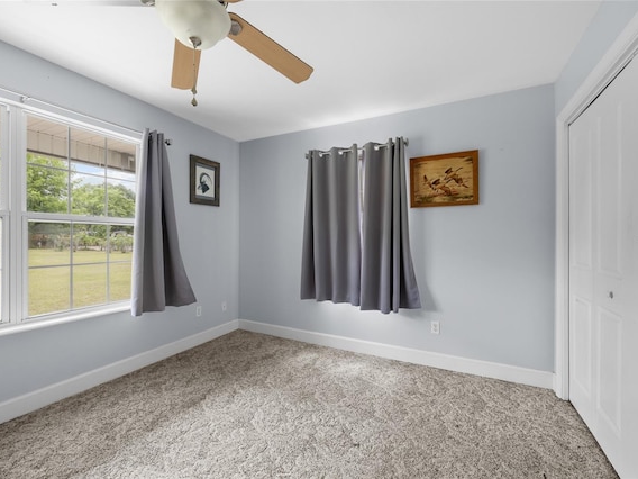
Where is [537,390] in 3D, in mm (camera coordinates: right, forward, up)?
(1656, 2307, -1145)

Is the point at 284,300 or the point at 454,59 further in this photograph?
the point at 284,300

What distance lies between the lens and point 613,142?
154 cm

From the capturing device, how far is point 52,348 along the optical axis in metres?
2.14

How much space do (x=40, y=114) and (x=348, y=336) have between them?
312 centimetres

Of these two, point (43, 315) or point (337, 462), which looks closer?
point (337, 462)

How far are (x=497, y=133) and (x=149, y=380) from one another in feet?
11.5

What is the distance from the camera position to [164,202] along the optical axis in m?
2.72

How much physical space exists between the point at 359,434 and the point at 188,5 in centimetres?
220

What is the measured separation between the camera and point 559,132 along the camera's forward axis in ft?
7.25

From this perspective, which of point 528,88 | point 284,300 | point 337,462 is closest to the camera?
point 337,462

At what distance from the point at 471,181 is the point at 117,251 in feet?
10.3

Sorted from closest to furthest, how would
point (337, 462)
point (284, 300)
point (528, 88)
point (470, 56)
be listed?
point (337, 462) < point (470, 56) < point (528, 88) < point (284, 300)

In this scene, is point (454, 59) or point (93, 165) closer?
point (454, 59)

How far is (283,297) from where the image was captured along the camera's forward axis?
356cm

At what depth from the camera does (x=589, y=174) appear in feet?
6.01

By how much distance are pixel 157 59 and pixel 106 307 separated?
6.46 feet

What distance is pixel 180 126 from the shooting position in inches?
122

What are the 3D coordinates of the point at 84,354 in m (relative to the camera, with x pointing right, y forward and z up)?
(-1.78, 2.32, -0.88)

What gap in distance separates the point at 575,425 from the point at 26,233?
3.74 meters

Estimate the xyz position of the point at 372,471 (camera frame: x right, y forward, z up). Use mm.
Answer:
(268, 1530, -1166)

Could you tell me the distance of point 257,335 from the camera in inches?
141

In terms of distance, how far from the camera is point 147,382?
7.99 feet
